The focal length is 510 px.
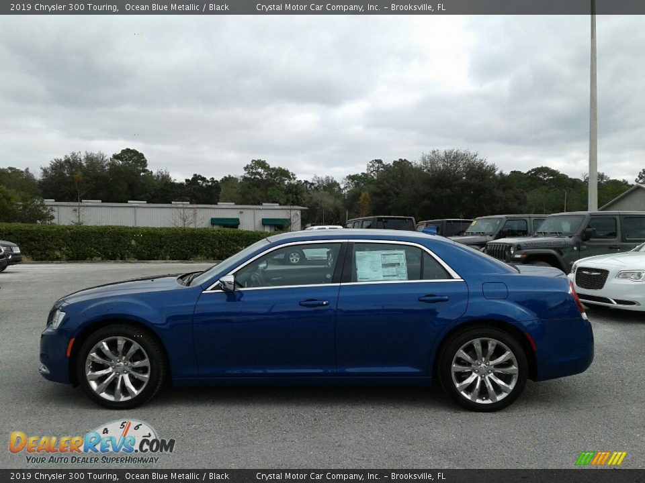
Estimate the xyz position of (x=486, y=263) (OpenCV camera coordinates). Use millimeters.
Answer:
(1482, 203, 4598)

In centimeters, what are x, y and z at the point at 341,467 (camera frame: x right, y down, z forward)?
(13, 150, 336)

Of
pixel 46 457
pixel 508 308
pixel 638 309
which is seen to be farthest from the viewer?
pixel 638 309

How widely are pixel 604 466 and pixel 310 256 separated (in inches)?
107

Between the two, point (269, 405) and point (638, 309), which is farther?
point (638, 309)

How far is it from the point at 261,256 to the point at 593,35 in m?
21.1

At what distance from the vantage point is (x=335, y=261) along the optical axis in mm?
4582

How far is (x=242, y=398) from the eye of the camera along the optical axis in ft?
15.5

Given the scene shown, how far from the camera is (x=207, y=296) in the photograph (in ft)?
14.5

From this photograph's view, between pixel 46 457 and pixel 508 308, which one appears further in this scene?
pixel 508 308

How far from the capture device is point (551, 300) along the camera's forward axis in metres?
4.43

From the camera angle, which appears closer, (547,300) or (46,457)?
(46,457)

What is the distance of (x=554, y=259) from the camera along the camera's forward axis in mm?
11109

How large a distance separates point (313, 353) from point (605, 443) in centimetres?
230

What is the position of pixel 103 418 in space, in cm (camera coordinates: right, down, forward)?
(-180, 145, 417)

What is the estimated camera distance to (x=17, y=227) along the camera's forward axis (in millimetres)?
23875

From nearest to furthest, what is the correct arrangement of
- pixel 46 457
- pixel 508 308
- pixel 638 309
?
pixel 46 457 → pixel 508 308 → pixel 638 309

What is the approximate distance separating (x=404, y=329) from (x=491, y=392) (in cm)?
91

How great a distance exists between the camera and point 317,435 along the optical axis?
3.87 metres

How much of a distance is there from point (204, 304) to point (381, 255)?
162 centimetres

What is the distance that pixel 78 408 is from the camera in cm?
441

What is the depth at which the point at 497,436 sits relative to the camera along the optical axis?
12.7ft

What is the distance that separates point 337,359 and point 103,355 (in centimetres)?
201
